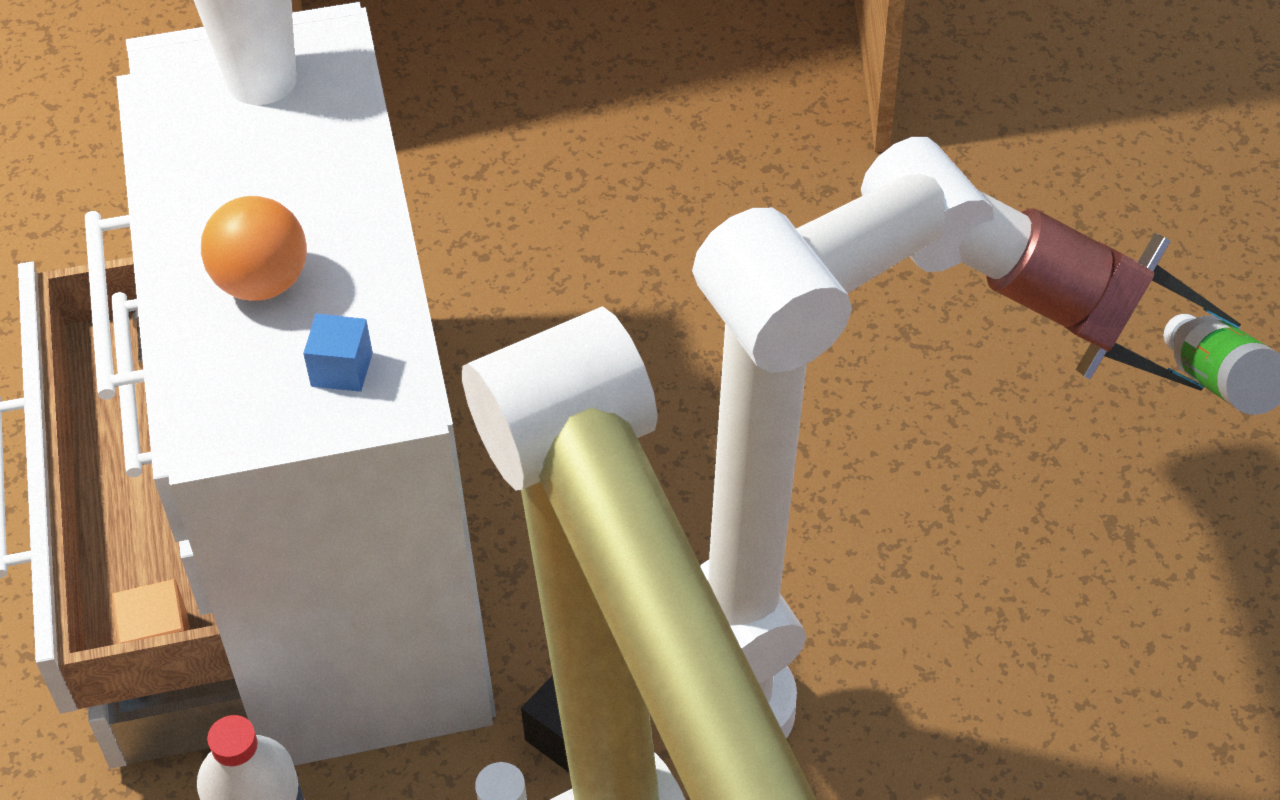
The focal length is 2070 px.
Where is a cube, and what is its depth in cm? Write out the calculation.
Pixel: (338, 352)
Endpoints: (334, 388), (341, 316)
Apparent size = √((341 − 334)² + (388 − 316)²) = 72 px
Actual size ≈ 4.5 cm
Depth = focal length × actual size / apparent size = 2070 × 4.5 / 72 = 129.4 cm
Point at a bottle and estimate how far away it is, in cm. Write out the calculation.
Pixel: (1226, 361)
Endpoints: (1208, 389), (1242, 331)
Apparent size = √((1242 − 1208)² + (389 − 331)²) = 67 px
Actual size ≈ 4.7 cm
Depth = focal length × actual size / apparent size = 2070 × 4.7 / 67 = 145.2 cm
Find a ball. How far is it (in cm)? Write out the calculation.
Pixel: (253, 248)
Endpoints: (224, 204), (282, 292)
Apparent size = √((282 − 224)² + (292 − 204)²) = 105 px
Actual size ≈ 6.6 cm
Depth = focal length × actual size / apparent size = 2070 × 6.6 / 105 = 130.1 cm
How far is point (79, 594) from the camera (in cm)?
148.9
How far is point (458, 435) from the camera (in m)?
1.71
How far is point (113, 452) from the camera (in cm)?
157.9
